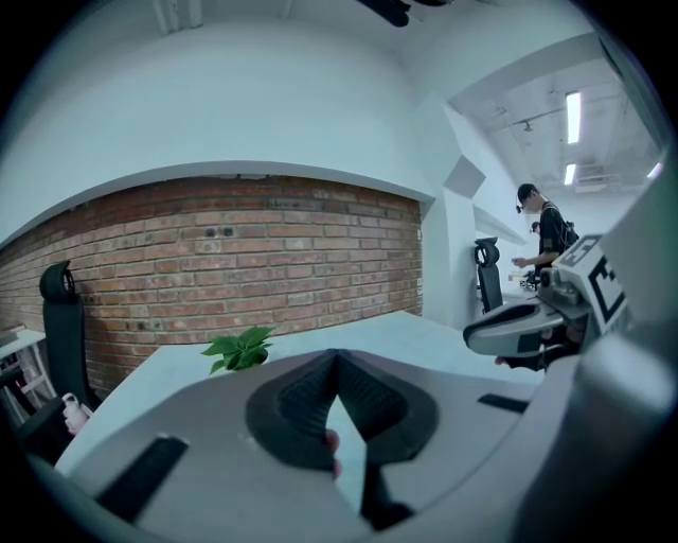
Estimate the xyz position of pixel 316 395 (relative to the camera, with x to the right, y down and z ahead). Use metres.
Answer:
(-0.012, 0.066, 0.073)

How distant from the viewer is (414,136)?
0.760 meters

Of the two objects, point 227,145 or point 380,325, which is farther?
point 380,325

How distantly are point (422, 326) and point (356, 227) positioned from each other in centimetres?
55.9

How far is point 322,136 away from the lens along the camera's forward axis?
537 mm

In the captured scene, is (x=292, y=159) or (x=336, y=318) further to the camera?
(x=336, y=318)

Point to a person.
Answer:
(546, 228)

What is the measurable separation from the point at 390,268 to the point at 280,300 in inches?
23.35

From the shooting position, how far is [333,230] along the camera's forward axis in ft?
2.364

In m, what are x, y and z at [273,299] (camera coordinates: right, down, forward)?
(-0.267, 0.114, 0.627)

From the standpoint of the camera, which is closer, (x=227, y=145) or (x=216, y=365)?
(x=216, y=365)

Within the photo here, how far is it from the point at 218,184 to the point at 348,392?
781mm

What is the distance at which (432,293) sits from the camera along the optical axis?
91.9cm

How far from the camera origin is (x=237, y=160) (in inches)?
16.80

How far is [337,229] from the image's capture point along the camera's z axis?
729 mm

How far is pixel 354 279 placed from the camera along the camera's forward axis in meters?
0.774

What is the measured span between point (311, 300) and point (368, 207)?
546mm

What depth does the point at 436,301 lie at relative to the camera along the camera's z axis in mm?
892
